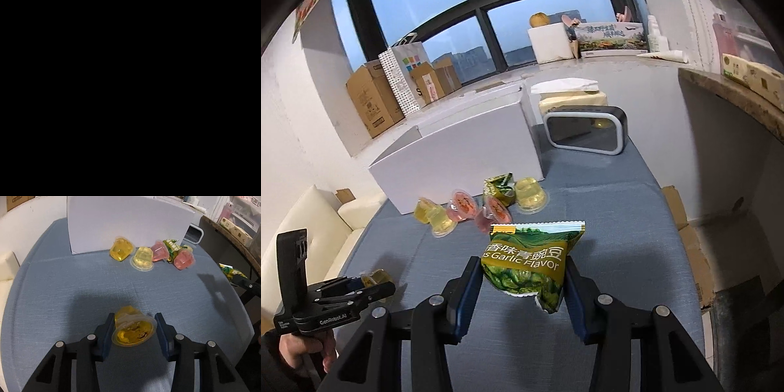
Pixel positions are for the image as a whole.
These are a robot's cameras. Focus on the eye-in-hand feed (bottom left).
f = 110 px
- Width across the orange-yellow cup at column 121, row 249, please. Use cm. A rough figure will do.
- 4 cm.
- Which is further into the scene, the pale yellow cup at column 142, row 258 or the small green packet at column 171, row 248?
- The small green packet.
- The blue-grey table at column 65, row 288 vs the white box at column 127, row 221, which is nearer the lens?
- The blue-grey table.
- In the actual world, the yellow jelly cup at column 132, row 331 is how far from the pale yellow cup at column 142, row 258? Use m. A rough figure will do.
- 0.13 m.
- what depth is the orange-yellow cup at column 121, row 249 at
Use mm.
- 182 mm.
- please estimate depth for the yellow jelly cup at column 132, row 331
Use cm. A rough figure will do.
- 10 cm.
